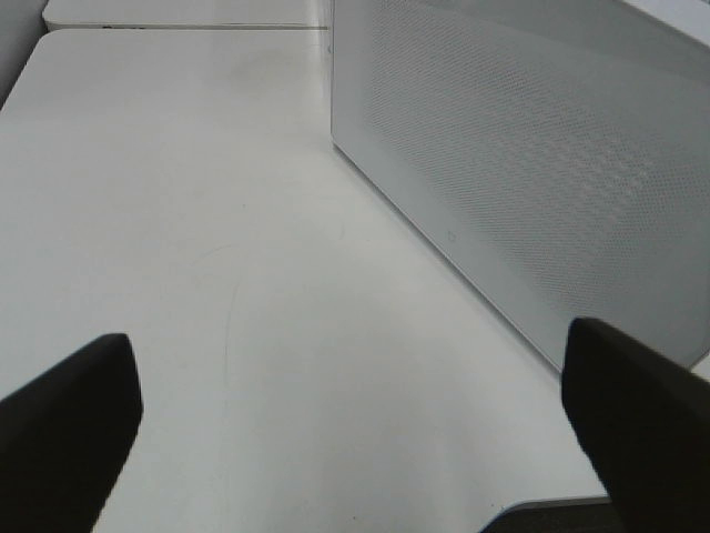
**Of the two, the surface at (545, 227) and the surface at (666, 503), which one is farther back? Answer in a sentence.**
In terms of distance to the camera, between the surface at (545, 227) and the surface at (666, 503) the larger belongs to the surface at (545, 227).

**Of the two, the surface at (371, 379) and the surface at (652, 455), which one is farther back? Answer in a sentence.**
In terms of distance to the camera, between the surface at (371, 379) and the surface at (652, 455) the larger belongs to the surface at (371, 379).

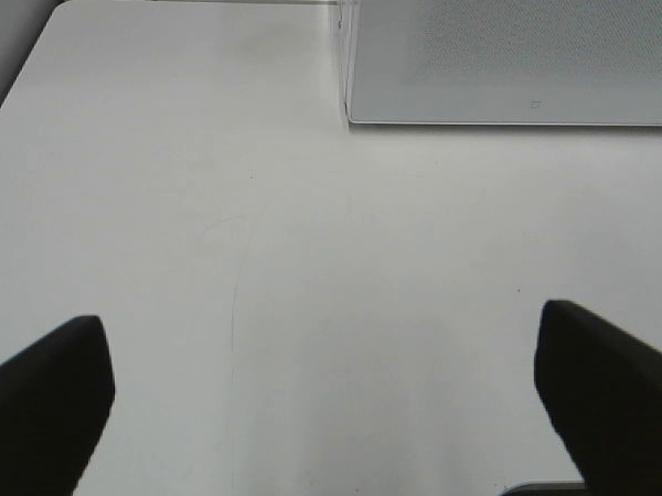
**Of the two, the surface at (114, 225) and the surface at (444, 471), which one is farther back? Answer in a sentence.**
In terms of distance to the camera, between the surface at (114, 225) and the surface at (444, 471) the larger belongs to the surface at (114, 225).

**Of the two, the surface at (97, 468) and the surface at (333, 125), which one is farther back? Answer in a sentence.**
In terms of distance to the camera, between the surface at (97, 468) and the surface at (333, 125) the larger belongs to the surface at (333, 125).

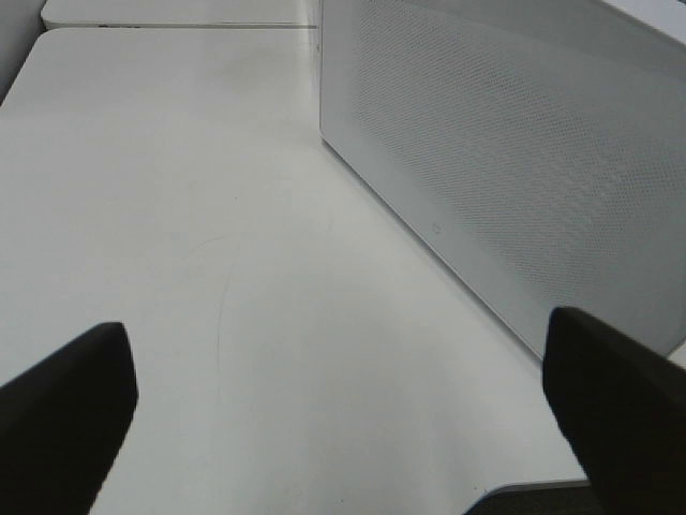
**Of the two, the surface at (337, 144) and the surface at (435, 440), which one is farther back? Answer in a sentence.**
In terms of distance to the camera, between the surface at (337, 144) and the surface at (435, 440) the larger belongs to the surface at (337, 144).

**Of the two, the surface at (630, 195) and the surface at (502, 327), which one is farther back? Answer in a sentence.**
In terms of distance to the camera, between the surface at (630, 195) and the surface at (502, 327) the larger belongs to the surface at (502, 327).

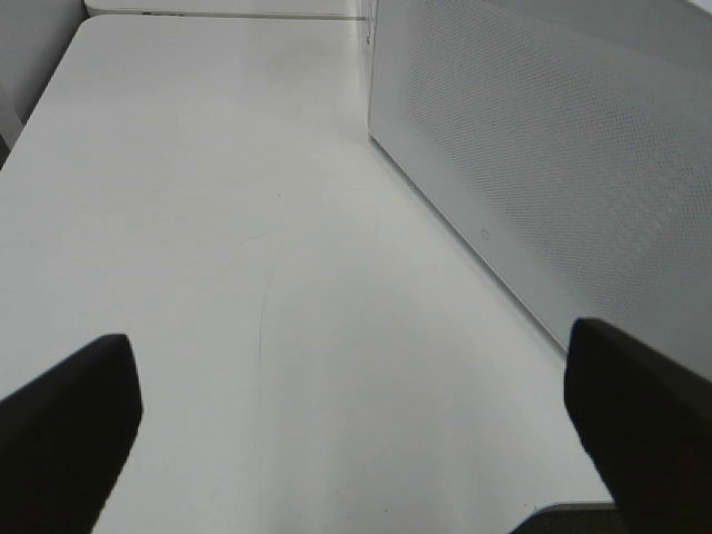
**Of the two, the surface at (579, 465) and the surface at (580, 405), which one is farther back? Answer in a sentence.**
In terms of distance to the camera, between the surface at (579, 465) and the surface at (580, 405) the larger belongs to the surface at (579, 465).

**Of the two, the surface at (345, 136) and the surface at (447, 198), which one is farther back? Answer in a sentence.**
In terms of distance to the camera, between the surface at (345, 136) and the surface at (447, 198) the larger belongs to the surface at (345, 136).

